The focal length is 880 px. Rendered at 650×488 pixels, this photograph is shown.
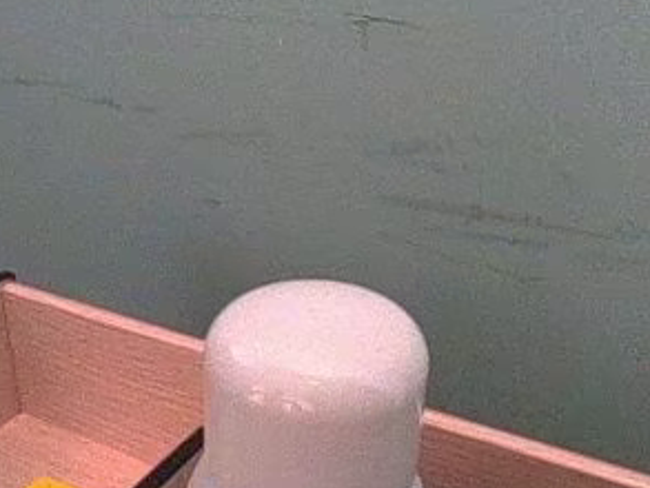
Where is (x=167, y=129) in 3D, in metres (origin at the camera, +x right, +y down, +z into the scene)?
(-0.063, -0.046, 0.347)

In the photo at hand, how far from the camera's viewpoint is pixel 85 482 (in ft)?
0.93

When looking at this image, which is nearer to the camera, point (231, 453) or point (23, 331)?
point (231, 453)

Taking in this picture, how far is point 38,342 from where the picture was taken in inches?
11.70

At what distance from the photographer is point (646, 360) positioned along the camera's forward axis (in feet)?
0.93

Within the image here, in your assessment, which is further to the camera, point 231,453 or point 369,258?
point 369,258

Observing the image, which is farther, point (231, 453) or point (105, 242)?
point (105, 242)

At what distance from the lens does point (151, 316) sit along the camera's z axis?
0.39 meters

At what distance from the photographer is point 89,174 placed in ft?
1.24

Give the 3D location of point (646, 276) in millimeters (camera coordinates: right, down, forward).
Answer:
(97, 10, 273)

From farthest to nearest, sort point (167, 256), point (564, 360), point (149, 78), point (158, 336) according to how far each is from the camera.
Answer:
point (167, 256), point (149, 78), point (564, 360), point (158, 336)

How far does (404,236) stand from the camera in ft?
1.02

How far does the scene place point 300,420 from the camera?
0.12 meters

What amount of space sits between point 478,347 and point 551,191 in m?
0.07

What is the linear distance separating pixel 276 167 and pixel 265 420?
21.5cm

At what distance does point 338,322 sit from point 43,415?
21.9cm

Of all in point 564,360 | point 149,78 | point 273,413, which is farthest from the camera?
point 149,78

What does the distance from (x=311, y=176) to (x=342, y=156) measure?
0.02 m

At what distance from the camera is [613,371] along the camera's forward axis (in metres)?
0.29

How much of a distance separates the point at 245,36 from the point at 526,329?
0.465 feet

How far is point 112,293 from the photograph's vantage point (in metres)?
0.40

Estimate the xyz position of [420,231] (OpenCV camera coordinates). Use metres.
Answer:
(0.033, -0.004, 0.307)

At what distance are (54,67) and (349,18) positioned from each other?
14.5 centimetres
